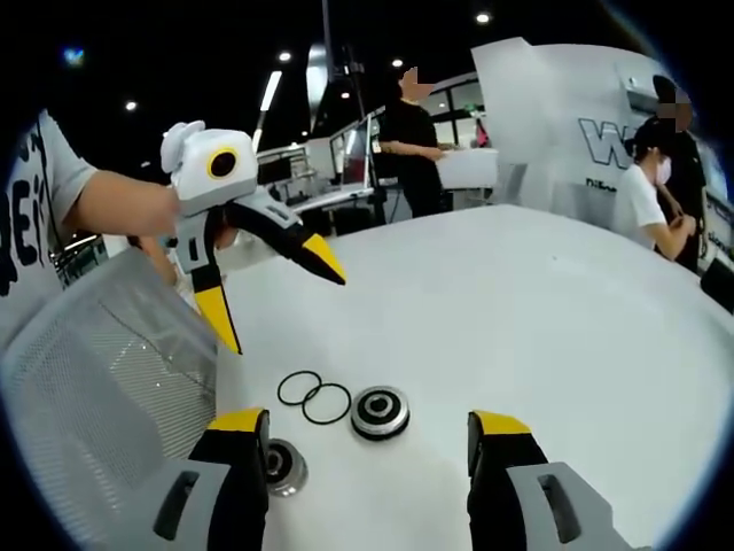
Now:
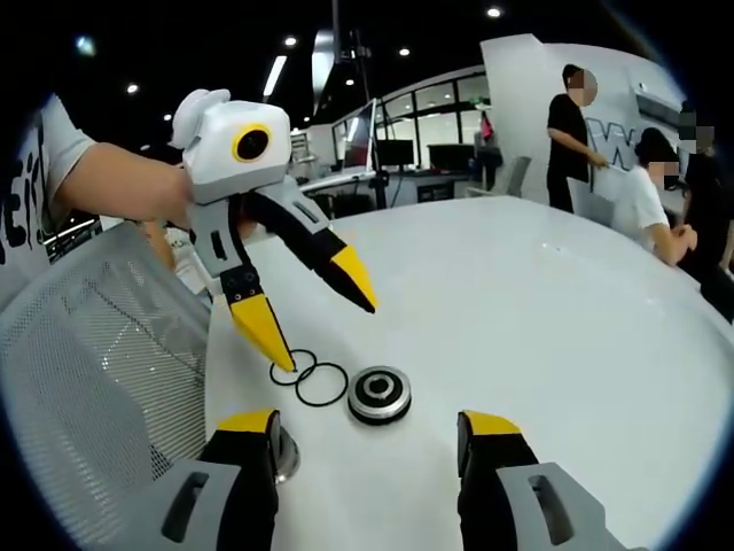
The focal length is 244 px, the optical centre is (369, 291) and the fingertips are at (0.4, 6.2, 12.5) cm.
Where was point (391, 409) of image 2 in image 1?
[391, 425]
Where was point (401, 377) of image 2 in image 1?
[400, 395]
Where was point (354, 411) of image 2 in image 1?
[357, 428]
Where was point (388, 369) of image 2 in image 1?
[387, 388]
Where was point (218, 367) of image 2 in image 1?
[227, 387]
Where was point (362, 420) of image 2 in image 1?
[365, 436]
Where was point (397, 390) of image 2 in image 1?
[396, 409]
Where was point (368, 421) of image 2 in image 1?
[370, 437]
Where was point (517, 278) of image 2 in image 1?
[515, 290]
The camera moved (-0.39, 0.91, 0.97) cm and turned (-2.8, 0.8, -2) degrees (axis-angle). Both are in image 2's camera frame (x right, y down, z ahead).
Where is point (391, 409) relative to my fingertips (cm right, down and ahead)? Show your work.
Same point in image 1: (391, 425)
Lens distortion: too large to triangulate
Depth ≈ 13.6 cm
Right of the camera ≈ 1.3 cm
Down from the camera ≈ 7.2 cm
Offset = (right, down, depth) − fingertips = (1.3, 7.2, 13.6) − (0.4, 6.2, 12.5) = (0.9, 1.0, 1.1) cm
If I closed now, would that point be between the fingertips? maybe
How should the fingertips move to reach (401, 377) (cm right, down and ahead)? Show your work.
Same point in image 1: (400, 395)
Lens distortion: small
With the camera's turn undone = (400, 395) rotated by (2.8, -0.8, 2) degrees = (393, 382)
Disparity in x = 393 − 401 = -8 px, too small to triangulate
Depth ≈ 15.0 cm
Right of the camera ≈ 2.1 cm
Down from the camera ≈ 5.5 cm
Offset = (right, down, depth) − fingertips = (2.1, 5.5, 15.0) − (0.4, 6.2, 12.5) = (1.7, -0.7, 2.5) cm
If I closed now, would that point be between the fingertips? no
